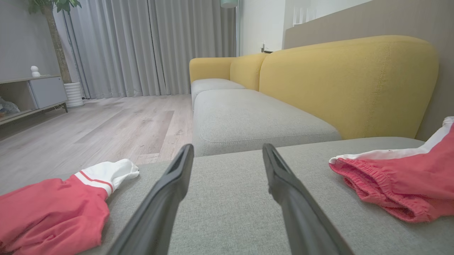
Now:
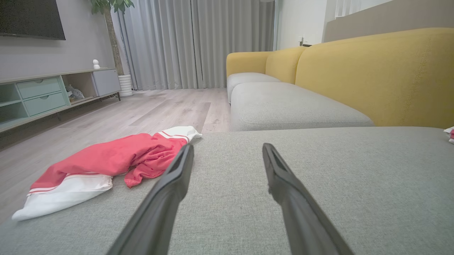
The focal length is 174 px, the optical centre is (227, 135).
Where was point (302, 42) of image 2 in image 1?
[263, 49]
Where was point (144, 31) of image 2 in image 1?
[95, 33]
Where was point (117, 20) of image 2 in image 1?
[62, 21]
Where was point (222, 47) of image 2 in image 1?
[184, 52]
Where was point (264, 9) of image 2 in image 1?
[225, 15]
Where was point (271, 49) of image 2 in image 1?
[234, 54]
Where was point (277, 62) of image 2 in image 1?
[241, 68]
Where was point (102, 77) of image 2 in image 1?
[42, 86]
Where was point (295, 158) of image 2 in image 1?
[262, 208]
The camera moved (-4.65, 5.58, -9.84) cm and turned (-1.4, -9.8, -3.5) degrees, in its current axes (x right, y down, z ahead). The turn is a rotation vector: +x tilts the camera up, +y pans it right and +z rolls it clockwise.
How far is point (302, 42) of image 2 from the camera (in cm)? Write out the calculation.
Match in image 1: (263, 49)
Lens distortion: small
Without the rotation = (263, 49) rotated by (1.4, 9.8, 3.5) degrees = (302, 42)
Shift in x = 302 - 302 = 0 px, too small to triangulate
Depth ≈ 214.3 cm
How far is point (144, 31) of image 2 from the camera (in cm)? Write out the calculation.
Match in image 1: (95, 33)
Lens distortion: too large to triangulate
Depth ≈ 330.5 cm
